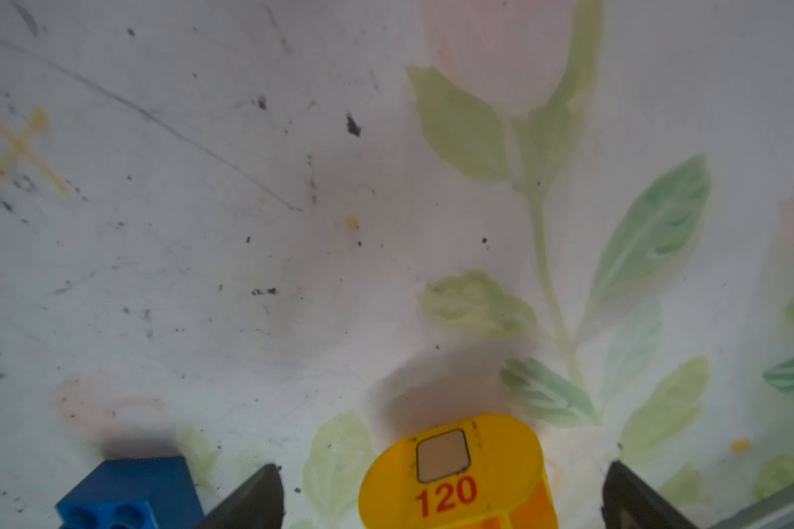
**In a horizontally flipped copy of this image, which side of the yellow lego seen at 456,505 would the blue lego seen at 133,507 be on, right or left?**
Right.

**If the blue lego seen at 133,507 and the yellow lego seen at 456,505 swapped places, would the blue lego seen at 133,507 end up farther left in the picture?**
No.

